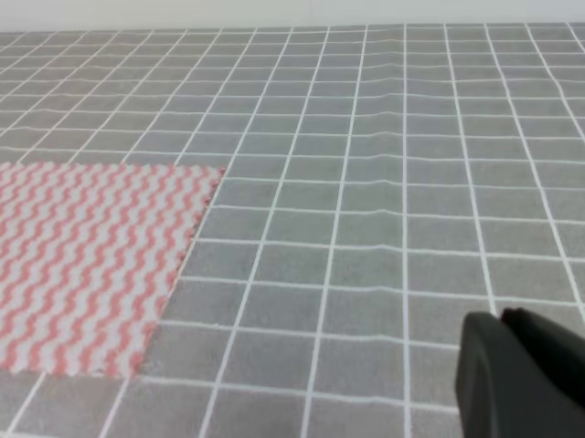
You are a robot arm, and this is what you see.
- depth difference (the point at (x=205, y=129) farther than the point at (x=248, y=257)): 6.2 in.
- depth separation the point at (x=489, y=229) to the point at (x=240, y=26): 15.2 in.
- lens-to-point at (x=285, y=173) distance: 17.5 in.
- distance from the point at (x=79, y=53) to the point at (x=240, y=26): 8.3 in.
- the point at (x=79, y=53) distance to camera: 28.1 in.
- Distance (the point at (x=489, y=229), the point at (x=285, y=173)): 6.3 in.
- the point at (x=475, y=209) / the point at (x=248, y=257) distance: 6.4 in.
